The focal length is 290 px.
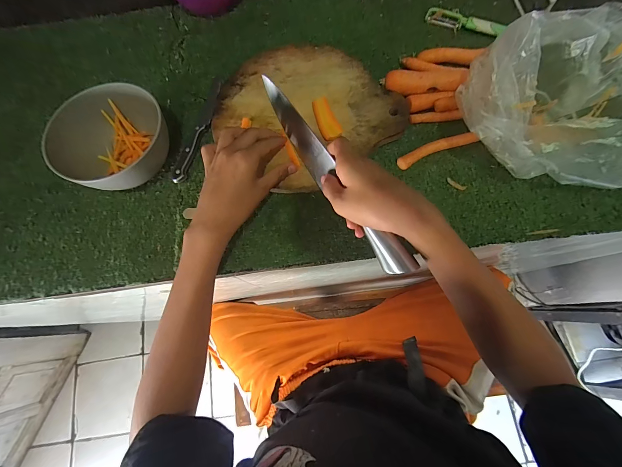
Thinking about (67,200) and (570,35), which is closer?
(570,35)

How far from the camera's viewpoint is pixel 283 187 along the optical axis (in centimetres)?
38.4

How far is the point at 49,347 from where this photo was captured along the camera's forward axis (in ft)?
3.757

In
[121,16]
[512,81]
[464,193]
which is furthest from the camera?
[121,16]

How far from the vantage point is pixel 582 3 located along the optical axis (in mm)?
429

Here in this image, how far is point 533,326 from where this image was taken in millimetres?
283

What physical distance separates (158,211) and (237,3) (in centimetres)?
38.4

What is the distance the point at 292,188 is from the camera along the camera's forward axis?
15.05 inches

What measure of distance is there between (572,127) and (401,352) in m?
0.384

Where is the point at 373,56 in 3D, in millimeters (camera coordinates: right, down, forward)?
(97, -273, 450)

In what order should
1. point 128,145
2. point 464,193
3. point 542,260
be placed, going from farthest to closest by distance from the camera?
point 542,260 > point 128,145 > point 464,193

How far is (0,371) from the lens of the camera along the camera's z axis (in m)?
0.986

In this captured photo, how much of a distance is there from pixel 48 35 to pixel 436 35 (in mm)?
652

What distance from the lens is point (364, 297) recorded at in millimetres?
1077

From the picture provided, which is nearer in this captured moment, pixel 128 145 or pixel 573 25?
pixel 573 25

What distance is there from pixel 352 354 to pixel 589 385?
1097mm

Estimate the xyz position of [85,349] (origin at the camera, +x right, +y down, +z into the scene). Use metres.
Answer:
(-1.020, 0.525, 1.317)

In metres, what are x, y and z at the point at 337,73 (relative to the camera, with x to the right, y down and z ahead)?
(0.039, -0.233, 0.425)

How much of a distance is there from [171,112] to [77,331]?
4.232 ft

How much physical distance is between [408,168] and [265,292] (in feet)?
1.907

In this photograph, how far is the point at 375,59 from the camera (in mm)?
448

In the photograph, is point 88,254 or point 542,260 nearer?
point 88,254

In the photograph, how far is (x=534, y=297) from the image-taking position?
46.88 inches
